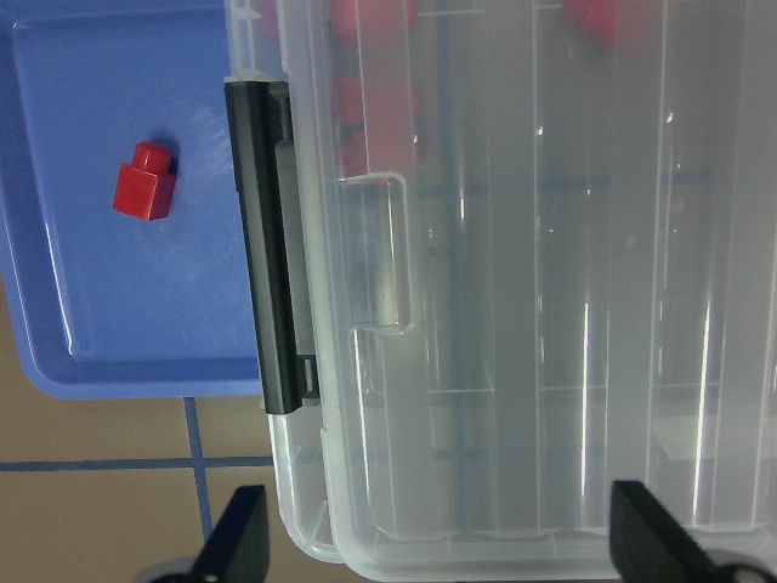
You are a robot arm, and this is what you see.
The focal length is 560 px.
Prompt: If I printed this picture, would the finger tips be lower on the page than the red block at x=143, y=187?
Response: Yes.

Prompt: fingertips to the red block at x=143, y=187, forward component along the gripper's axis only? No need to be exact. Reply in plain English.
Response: About 284 mm, forward only.

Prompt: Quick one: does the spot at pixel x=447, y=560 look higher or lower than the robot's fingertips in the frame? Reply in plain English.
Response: The spot at pixel x=447, y=560 is lower in the frame.

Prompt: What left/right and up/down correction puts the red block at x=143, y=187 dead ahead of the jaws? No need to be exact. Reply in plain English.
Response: 205 mm to the left and 107 mm up should do it.

